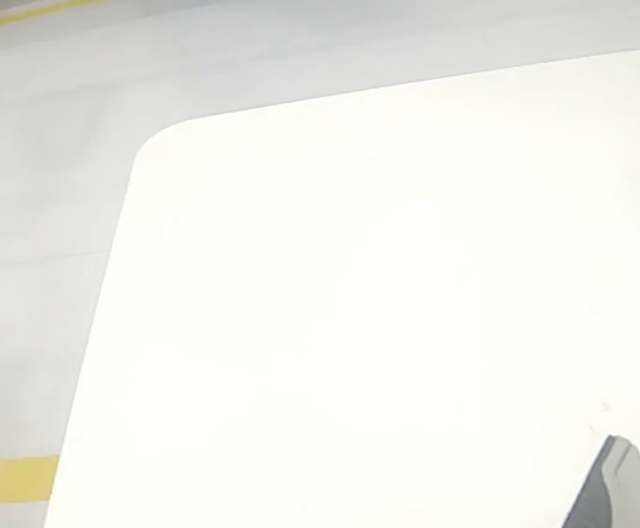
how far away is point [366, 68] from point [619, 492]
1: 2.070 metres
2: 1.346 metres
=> 1
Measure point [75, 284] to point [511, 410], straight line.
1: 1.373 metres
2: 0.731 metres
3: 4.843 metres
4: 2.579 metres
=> 1
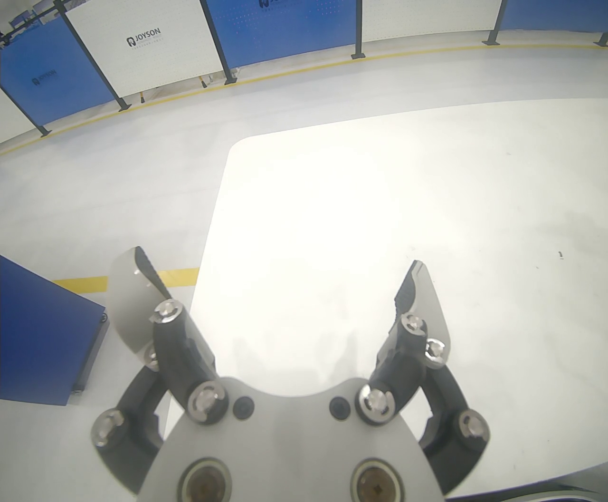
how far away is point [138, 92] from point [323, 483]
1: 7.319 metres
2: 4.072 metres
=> 2
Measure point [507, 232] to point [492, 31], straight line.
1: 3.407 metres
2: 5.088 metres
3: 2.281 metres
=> 1
